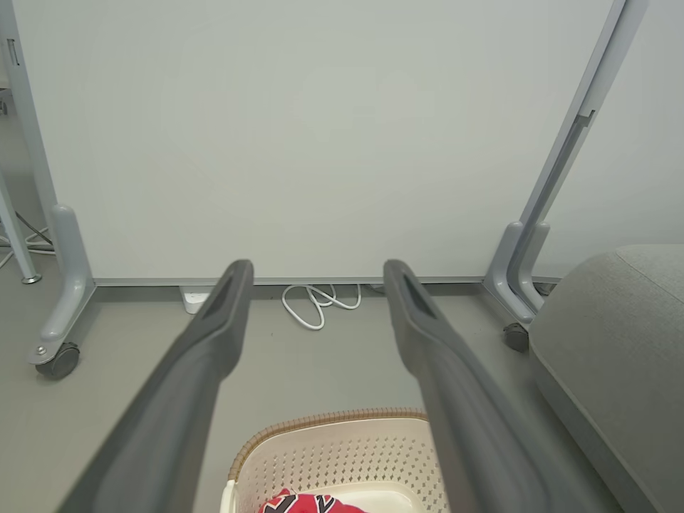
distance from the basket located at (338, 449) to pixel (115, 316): 55 cm.
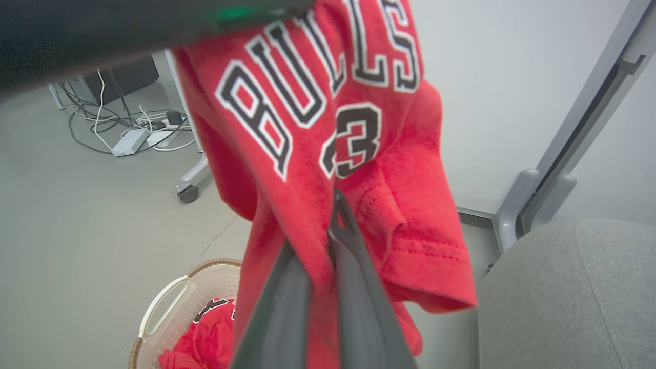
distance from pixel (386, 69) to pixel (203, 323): 53 cm.
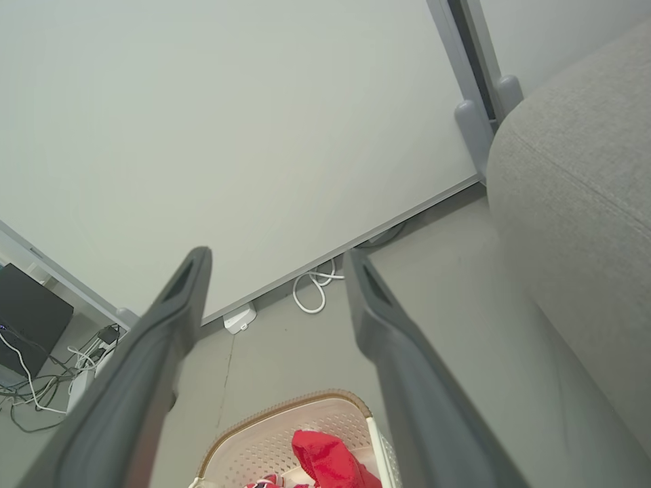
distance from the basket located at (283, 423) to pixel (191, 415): 41 cm.
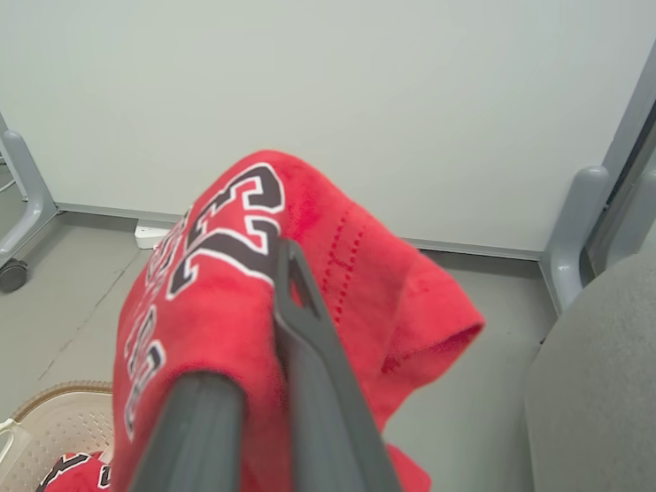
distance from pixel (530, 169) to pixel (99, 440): 66 cm.
